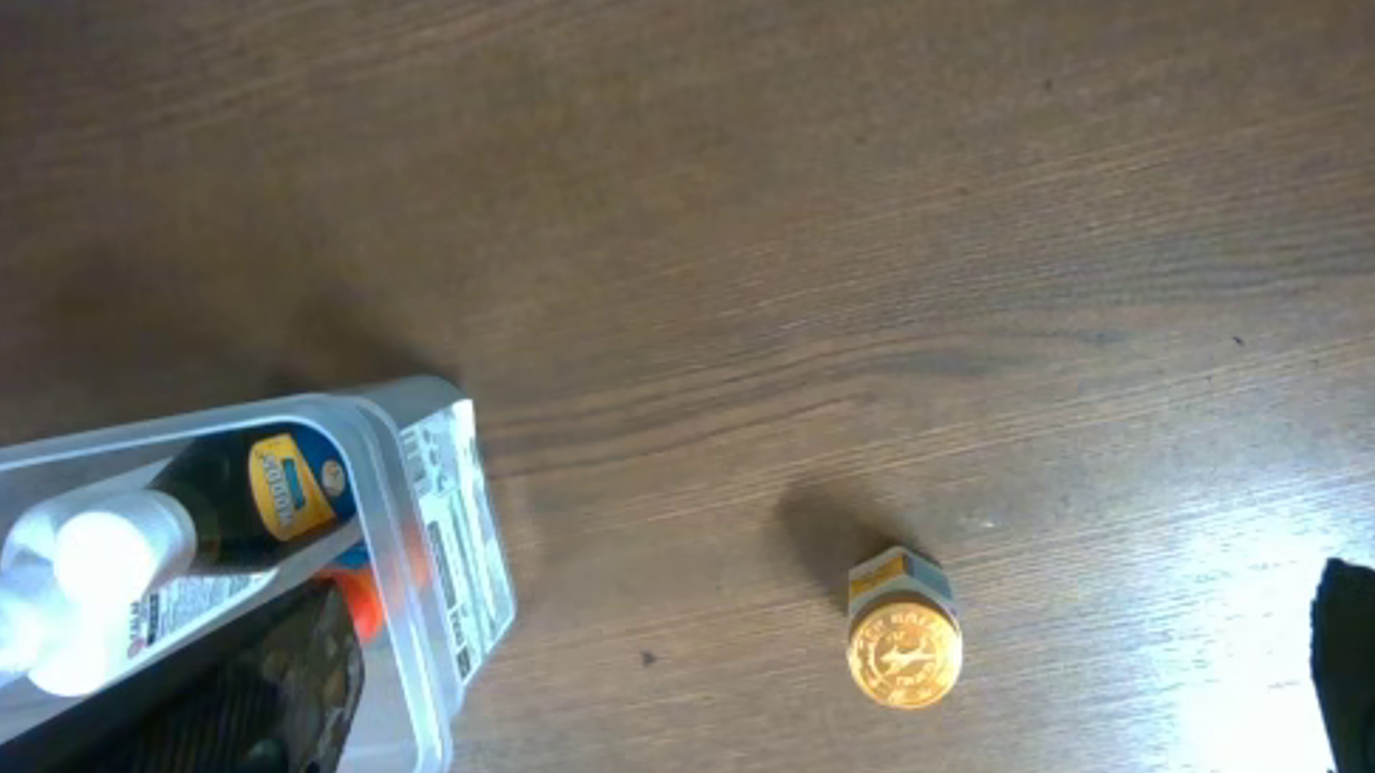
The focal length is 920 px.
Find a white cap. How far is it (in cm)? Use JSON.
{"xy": [123, 547], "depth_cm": 25.6}
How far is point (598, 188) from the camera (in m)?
0.36
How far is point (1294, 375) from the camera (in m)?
0.35
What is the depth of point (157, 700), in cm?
6.9
